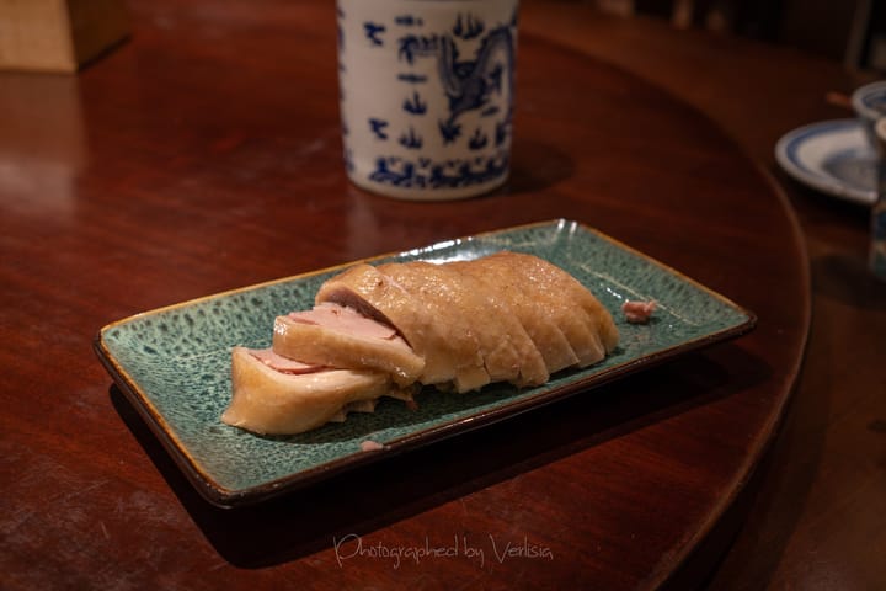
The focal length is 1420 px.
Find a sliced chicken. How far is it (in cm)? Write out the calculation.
Position in the image: (419, 337)
Opposite edges: (234, 378), (596, 301)
Size in pixels = √((596 - 234)² + (378 - 301)²) = 370 px
Real size ≈ 13.3 cm
Distance from the camera = focal length · real size / size in pixels = 1420 · 13.3 / 370 = 51.0 cm
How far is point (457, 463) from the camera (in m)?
0.490
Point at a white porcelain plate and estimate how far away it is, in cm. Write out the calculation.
Position in the image: (831, 159)
Opposite edges: (782, 137), (875, 180)
Size in pixels = √((875 - 782)² + (180 - 137)²) = 102 px
Real size ≈ 6.1 cm
Distance from the camera = focal length · real size / size in pixels = 1420 · 6.1 / 102 = 84.9 cm
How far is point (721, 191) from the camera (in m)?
0.762
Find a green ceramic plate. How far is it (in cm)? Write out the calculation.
Position in the image: (247, 314)
Opposite edges: (139, 408), (750, 314)
Size in pixels = √((750 - 139)² + (408 - 314)²) = 618 px
Real size ≈ 22.8 cm
Distance from the camera = focal length · real size / size in pixels = 1420 · 22.8 / 618 = 52.4 cm
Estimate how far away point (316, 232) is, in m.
0.682
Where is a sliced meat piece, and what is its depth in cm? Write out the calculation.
Position in the image: (294, 395)
Opposite edges: (231, 399), (395, 388)
Size in pixels = √((395 - 231)² + (399 - 388)²) = 164 px
Real size ≈ 5.6 cm
Distance from the camera = focal length · real size / size in pixels = 1420 · 5.6 / 164 = 48.5 cm
